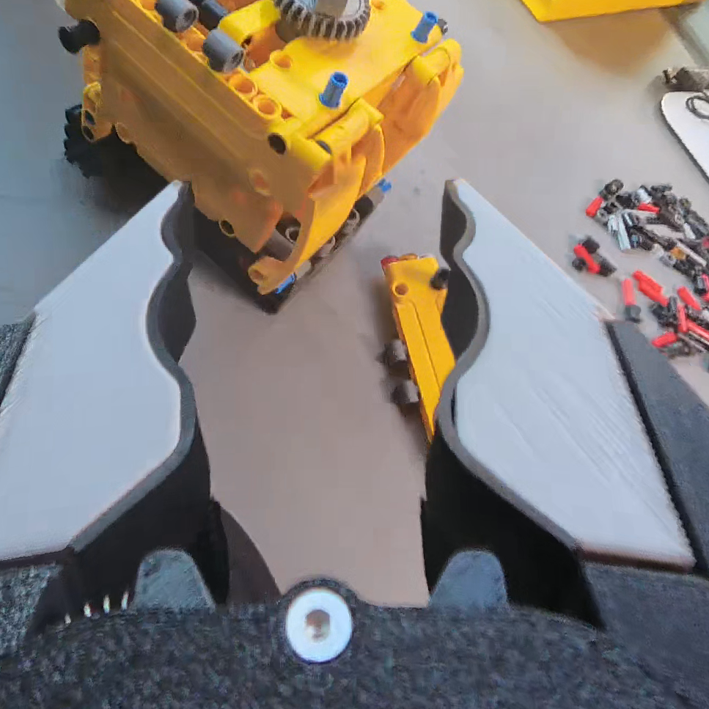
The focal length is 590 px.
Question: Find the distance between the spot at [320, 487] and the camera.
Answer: It's 21.0 centimetres away.

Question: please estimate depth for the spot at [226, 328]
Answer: 21.6 centimetres.

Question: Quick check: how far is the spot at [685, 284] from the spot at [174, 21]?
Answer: Somewhere around 30.9 centimetres.

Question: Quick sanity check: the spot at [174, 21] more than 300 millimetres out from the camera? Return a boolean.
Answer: false

